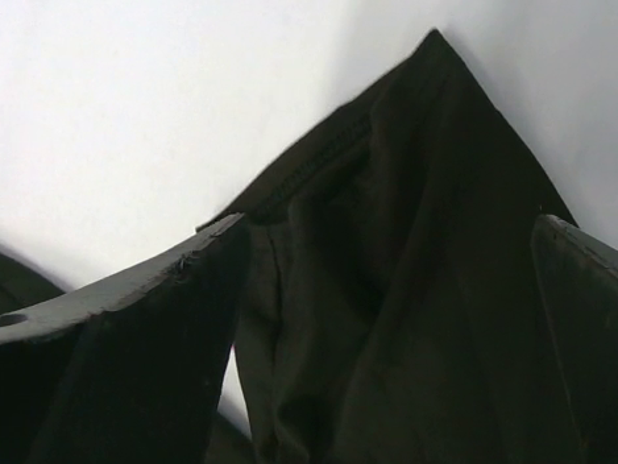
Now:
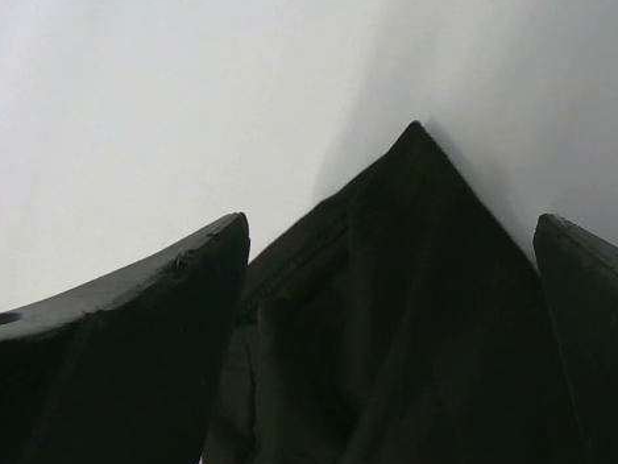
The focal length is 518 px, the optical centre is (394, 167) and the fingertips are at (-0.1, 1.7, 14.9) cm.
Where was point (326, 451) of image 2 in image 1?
[356, 324]
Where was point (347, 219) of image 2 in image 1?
[369, 122]
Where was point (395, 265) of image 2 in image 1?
[417, 164]
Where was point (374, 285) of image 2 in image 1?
[397, 182]
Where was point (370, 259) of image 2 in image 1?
[393, 158]
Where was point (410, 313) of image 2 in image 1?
[431, 206]
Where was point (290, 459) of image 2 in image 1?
[324, 329]
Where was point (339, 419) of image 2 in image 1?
[364, 299]
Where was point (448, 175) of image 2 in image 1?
[467, 81]
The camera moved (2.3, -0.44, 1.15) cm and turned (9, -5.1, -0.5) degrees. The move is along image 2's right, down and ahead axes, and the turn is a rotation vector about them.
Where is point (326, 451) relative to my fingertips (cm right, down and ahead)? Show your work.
In image 1: (356, 324)
Lens distortion: small
With the camera's turn undone = (356, 324) rotated by (-9, 5.1, 0.5) degrees = (400, 417)
Shift in x = 400 - 326 = 74 px
Pixels from centre = 400 - 394 = 6 px
Depth = (focal length * move right - pixels from centre * move ahead) / shift = (518 * 2.3 - 6 * 1.15) / 74 = (1191.4 - 6.9) / 74 = 1184.5 / 74 = 16.0 cm
Right of the camera = (x - centre x) * depth / focal length = (326 - 394) * 16.0 / 518 = -2.1 cm
Down from the camera = (y - centre y) * depth / focal length = (451 - 167) * 16.0 / 518 = 8.8 cm
Offset = (right, down, depth) - fingertips = (-2.1, 8.8, 16.0) - (-0.1, 1.7, 14.9) = (-2.0, 7.1, 1.1) cm
Between the fingers? no
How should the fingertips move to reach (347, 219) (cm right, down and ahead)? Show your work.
In image 1: (369, 122)
Lens distortion: small
With the camera's turn undone = (369, 122) rotated by (-9, 5.1, 0.5) degrees = (415, 204)
Shift in x = 415 - 347 = 68 px
Pixels from centre = 415 - 394 = 21 px
Depth = (focal length * move right - pixels from centre * move ahead) / shift = (518 * 2.3 - 21 * 1.15) / 68 = (1191.4 - 24.15) / 68 = 1167.25 / 68 = 17.2 cm
Right of the camera = (x - centre x) * depth / focal length = (347 - 394) * 17.2 / 518 = -1.6 cm
Down from the camera = (y - centre y) * depth / focal length = (219 - 167) * 17.2 / 518 = 1.7 cm
Offset = (right, down, depth) - fingertips = (-1.6, 1.7, 17.2) - (-0.1, 1.7, 14.9) = (-1.5, 0.0, 2.3) cm
Between the fingers? maybe
